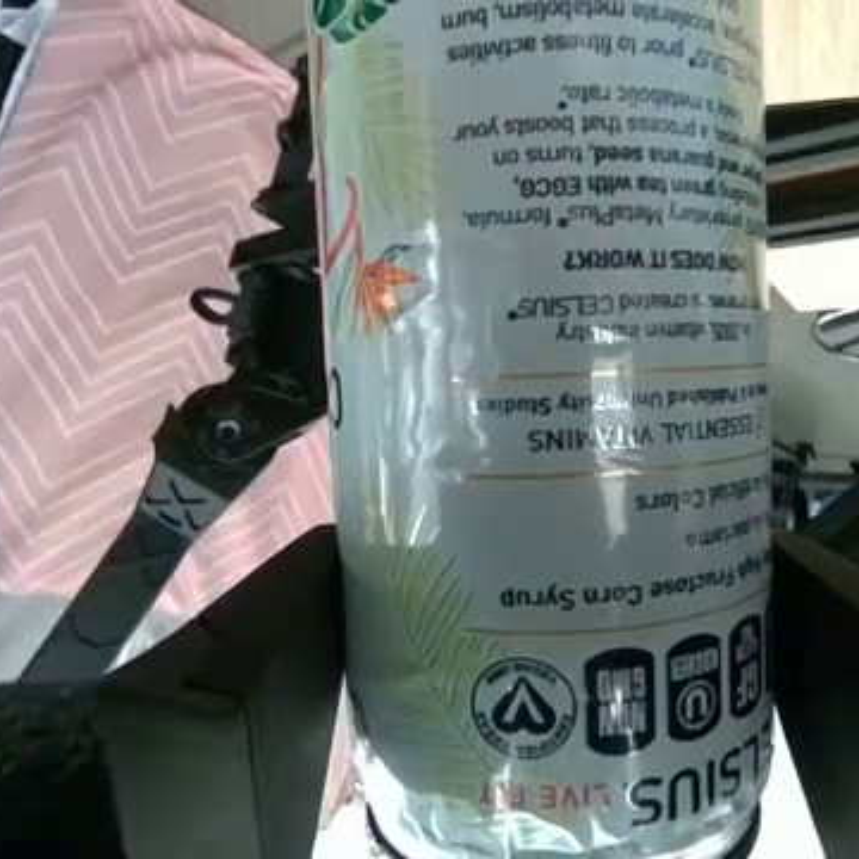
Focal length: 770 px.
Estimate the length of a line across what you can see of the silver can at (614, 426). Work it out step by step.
Physical size ~ 5.0 cm
Opposite edges: (332, 432), (769, 424)
Apparent size = sqrt((769 - 332)**2 + (432 - 424)**2) = 437 px
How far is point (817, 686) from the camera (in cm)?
8.6
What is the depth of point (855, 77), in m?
0.167
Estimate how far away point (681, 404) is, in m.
0.080
